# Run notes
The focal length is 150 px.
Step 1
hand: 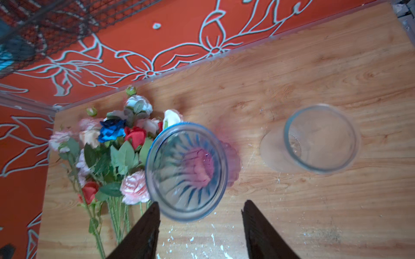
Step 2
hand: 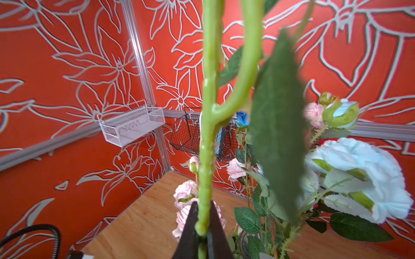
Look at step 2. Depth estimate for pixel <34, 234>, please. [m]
Approximately 0.527 m
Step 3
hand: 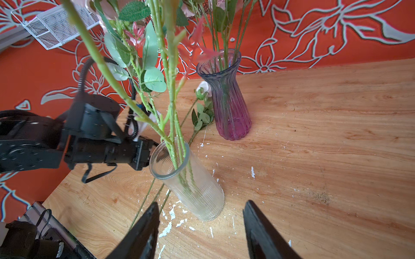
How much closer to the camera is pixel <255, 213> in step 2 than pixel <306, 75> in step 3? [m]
0.288 m
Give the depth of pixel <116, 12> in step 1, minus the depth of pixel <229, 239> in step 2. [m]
-0.217 m
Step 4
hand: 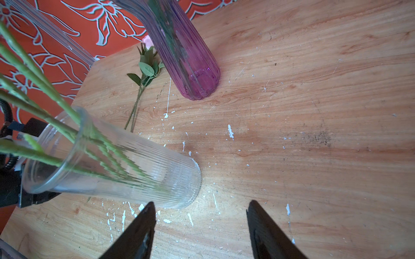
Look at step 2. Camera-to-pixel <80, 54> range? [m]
Approximately 0.589 m
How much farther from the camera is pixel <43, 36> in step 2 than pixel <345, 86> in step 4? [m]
0.272 m
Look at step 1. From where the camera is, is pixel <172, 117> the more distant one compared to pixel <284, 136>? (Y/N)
Y
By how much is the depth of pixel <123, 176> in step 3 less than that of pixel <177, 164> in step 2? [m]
0.470 m
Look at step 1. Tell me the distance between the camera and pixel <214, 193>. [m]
Approximately 0.153 m
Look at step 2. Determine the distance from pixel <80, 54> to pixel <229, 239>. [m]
Approximately 0.885 m
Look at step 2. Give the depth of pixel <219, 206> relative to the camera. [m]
Approximately 0.691 m
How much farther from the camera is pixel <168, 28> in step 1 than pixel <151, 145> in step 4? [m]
0.175 m
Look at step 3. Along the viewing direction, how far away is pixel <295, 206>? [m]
Approximately 0.293 m
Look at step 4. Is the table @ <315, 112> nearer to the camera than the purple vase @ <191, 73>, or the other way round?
The table
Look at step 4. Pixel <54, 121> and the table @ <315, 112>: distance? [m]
Approximately 0.312 m
